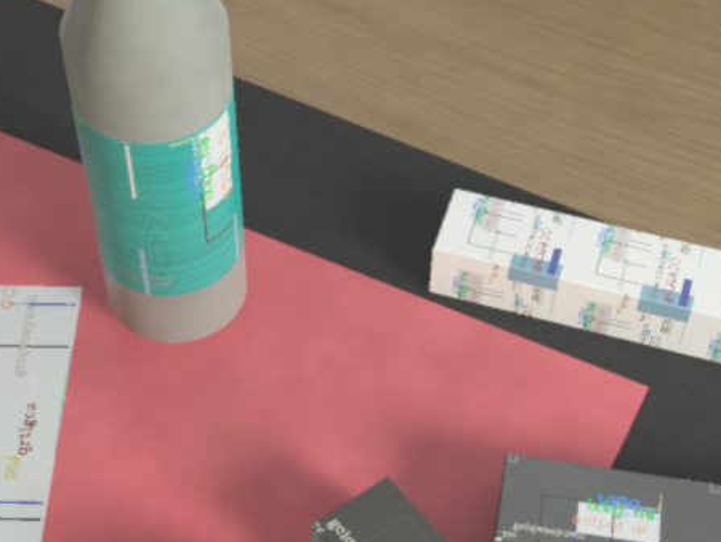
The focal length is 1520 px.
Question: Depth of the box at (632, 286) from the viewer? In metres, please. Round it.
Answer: 0.79 m

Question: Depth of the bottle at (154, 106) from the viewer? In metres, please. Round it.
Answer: 0.67 m

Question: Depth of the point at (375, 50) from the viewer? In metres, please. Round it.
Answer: 2.35 m

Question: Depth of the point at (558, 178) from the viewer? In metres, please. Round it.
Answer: 2.18 m

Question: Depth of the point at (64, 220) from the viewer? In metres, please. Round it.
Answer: 0.86 m

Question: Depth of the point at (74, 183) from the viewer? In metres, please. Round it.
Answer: 0.88 m

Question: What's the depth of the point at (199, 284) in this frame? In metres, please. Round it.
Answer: 0.77 m

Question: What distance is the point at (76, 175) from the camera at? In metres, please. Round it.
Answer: 0.88 m

